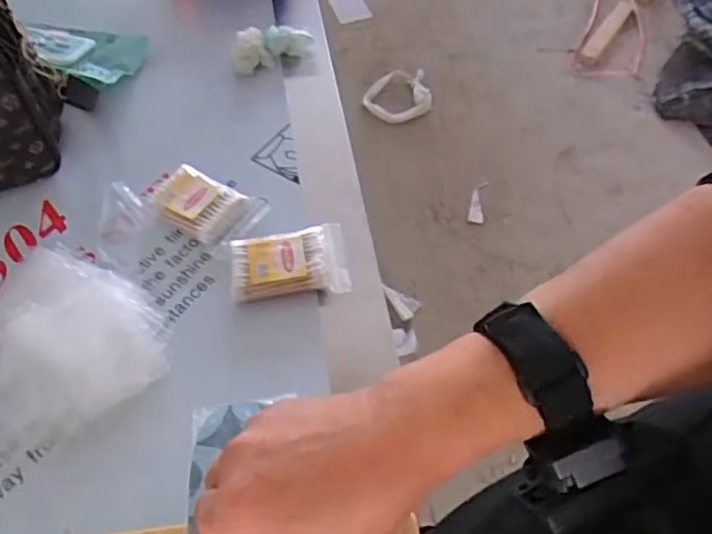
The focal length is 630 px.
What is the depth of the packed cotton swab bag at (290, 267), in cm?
49.8
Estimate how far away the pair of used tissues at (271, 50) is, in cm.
66.4
